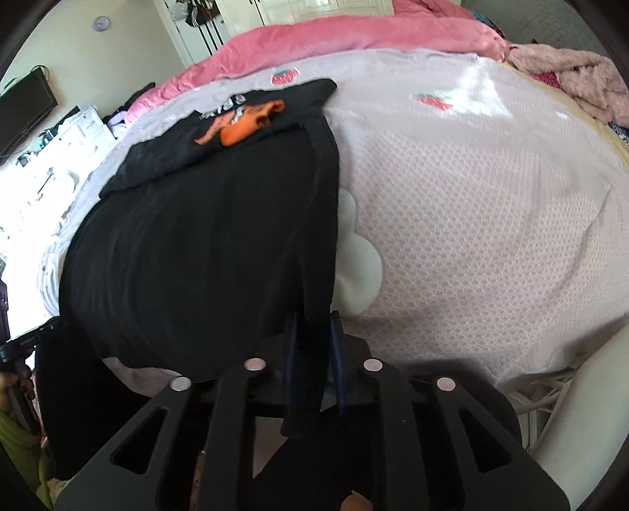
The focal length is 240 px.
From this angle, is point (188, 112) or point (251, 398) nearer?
point (251, 398)

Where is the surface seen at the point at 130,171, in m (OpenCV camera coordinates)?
(-0.278, -0.134, 0.273)

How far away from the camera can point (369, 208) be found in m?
0.141

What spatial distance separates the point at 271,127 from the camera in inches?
8.82

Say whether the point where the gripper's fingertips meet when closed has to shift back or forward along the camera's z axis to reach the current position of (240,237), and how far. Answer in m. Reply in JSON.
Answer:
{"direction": "forward", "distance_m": 0.027}

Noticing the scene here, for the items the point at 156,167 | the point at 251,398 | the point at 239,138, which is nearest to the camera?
the point at 251,398

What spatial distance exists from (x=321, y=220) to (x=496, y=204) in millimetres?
116

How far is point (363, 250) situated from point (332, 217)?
2.6cm

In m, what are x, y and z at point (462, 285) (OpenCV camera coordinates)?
(0.082, 0.015, 0.114)

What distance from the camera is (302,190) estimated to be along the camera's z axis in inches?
6.37

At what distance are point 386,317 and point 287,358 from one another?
67mm

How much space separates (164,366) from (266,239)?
0.127m

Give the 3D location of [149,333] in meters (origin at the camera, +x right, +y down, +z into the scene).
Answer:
(-0.121, 0.055, 0.143)

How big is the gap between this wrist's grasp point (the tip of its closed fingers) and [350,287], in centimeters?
2.9

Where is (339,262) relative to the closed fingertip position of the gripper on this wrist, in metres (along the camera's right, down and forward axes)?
(0.014, -0.034, 0.005)

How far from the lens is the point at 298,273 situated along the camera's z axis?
127 millimetres

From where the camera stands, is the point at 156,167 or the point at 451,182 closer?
the point at 451,182

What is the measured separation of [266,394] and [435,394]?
0.175ft

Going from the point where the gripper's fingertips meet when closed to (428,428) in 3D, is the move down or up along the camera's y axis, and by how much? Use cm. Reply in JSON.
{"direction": "down", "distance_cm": 1.7}

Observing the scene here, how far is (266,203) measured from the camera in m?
0.165

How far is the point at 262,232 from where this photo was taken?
152 millimetres

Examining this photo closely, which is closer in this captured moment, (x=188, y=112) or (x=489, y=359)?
(x=489, y=359)

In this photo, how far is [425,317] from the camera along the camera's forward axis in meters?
0.118

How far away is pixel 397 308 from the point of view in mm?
124

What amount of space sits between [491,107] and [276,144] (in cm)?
27.9

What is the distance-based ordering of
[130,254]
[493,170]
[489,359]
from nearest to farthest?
1. [489,359]
2. [493,170]
3. [130,254]

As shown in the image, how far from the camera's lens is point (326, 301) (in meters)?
0.118
